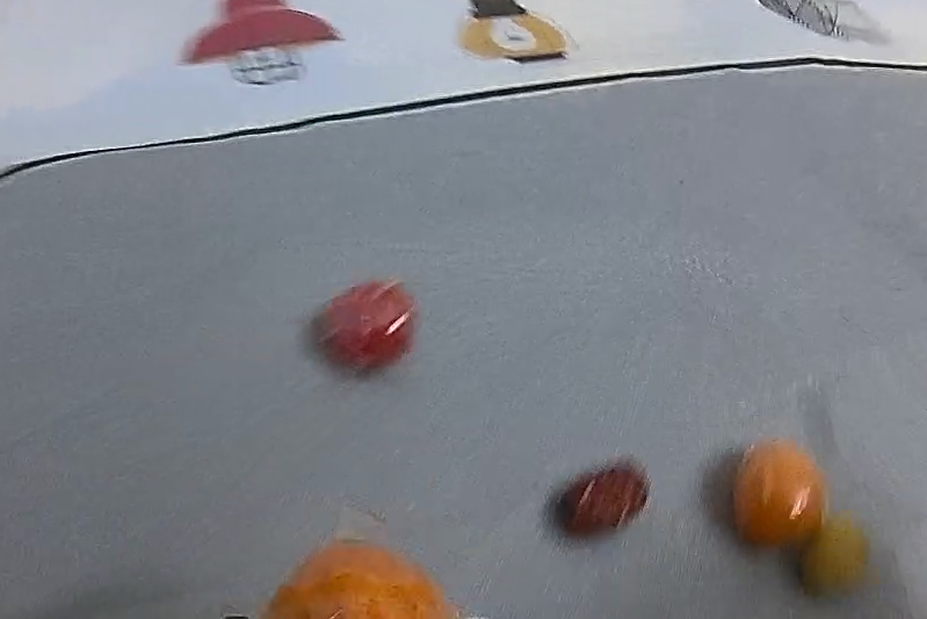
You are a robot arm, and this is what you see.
Which side of the red fruit @ column 364, row 329 needs a block so the yellow-green fruit @ column 835, row 559 can't slide sideways into it, right or left, from the camera's view?
right
To carry something from the red fruit @ column 364, row 329 over to the yellow-green fruit @ column 835, row 559, which direction in the camera image does the arm travel, left or right?
right
